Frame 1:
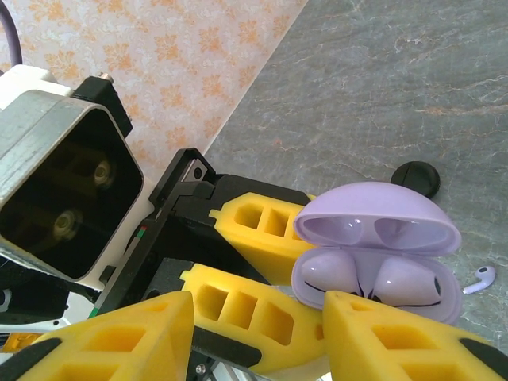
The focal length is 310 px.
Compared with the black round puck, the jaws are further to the left in the image.
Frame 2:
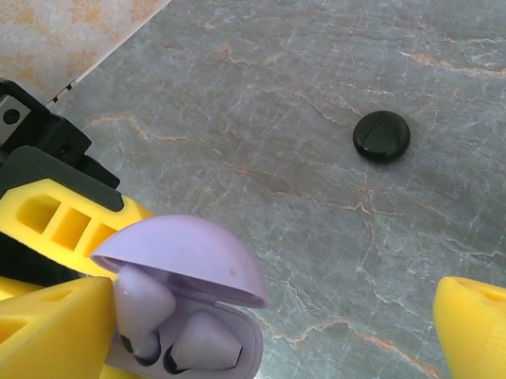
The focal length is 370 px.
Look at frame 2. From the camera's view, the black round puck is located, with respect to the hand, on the right.
